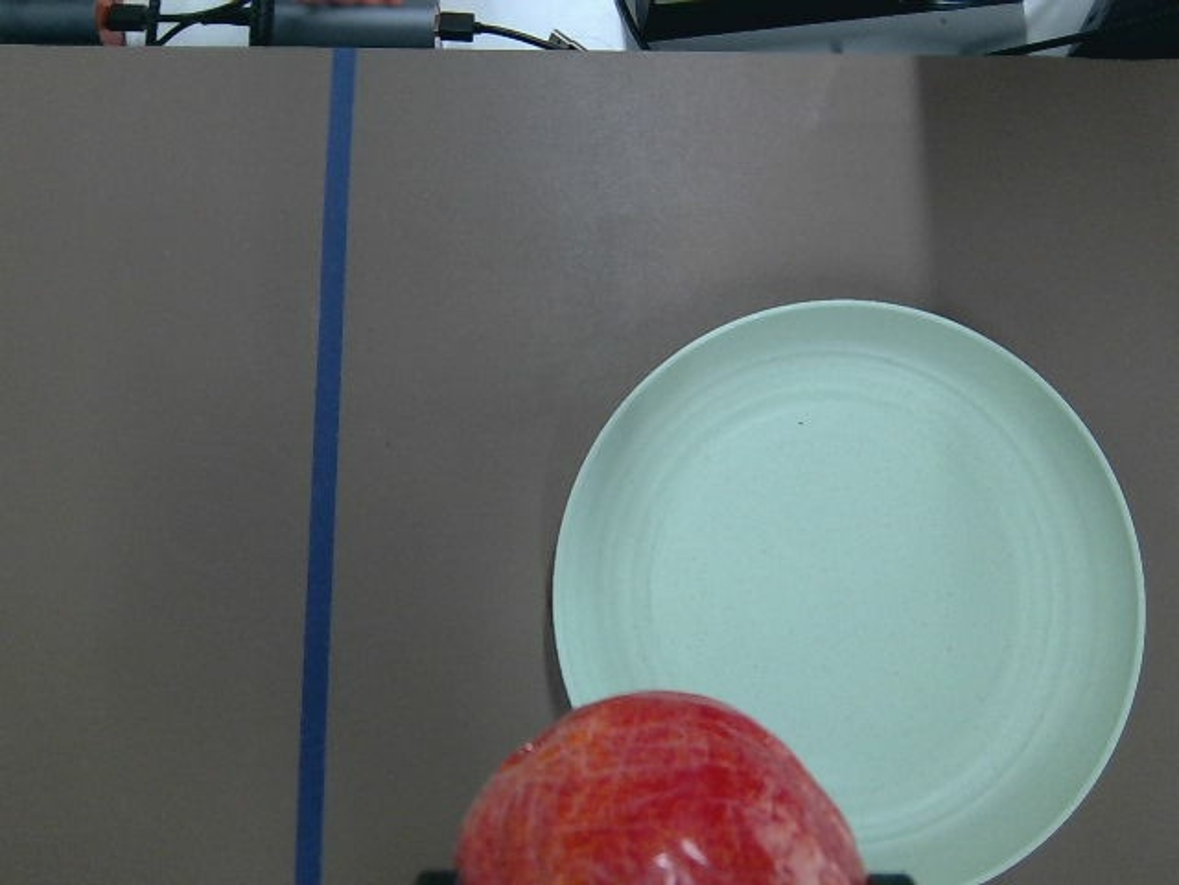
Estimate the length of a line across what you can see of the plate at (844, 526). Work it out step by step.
Physical size ~ 22.8 cm
Edge pixels: (606, 425), (1126, 711)
Size in the image = sqrt((1126 - 606)**2 + (711 - 425)**2) = 593 px
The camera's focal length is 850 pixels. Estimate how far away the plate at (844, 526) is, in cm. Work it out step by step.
Distance from the camera = focal length * physical size / size in the image = 850 * 22.8 / 593 = 32.7 cm
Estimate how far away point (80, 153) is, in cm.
36.0
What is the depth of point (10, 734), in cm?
33.3
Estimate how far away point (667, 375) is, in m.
0.337
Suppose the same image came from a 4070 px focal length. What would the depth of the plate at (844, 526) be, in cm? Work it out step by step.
Distance from the camera = focal length * physical size / size in the image = 4070 * 22.8 / 593 = 156.5 cm
